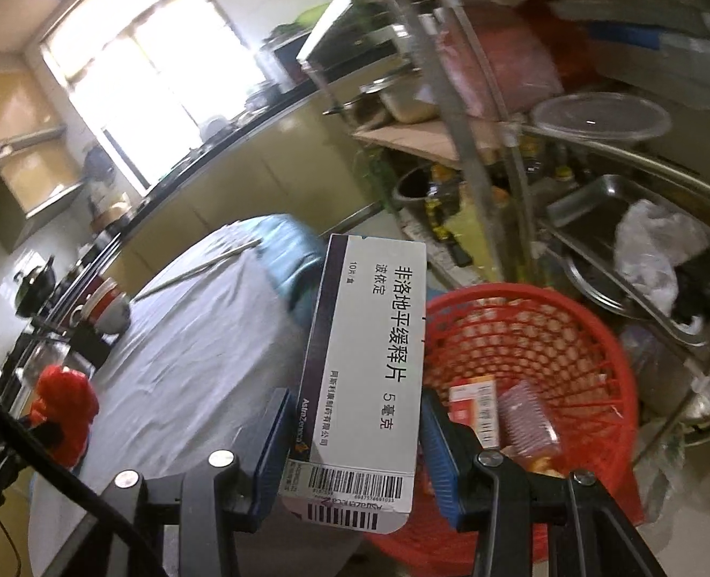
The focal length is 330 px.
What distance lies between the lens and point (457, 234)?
0.62m

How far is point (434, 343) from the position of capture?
1.047ft

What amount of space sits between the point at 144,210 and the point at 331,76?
1.17 metres

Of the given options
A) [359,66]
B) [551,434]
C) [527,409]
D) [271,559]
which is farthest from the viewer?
[359,66]

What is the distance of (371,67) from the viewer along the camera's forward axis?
134.3cm

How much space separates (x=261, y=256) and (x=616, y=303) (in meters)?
0.47

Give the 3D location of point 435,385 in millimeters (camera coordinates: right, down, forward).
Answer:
(87, 103, 338)

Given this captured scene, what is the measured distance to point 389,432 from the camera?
0.11m

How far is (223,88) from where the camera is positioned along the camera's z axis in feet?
5.70

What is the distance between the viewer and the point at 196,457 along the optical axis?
9.05 inches

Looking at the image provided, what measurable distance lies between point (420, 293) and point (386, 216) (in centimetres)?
160.0

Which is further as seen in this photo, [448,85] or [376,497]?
[448,85]

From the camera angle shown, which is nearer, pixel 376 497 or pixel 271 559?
pixel 376 497

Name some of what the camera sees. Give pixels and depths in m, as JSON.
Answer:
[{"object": "small orange-and-white carton", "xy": [474, 401], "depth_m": 0.300}]

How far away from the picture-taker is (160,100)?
5.355ft

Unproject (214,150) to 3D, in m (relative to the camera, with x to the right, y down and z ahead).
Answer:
(-0.675, -0.679, 1.398)

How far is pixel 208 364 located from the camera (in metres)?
0.33

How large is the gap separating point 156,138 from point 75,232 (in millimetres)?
875
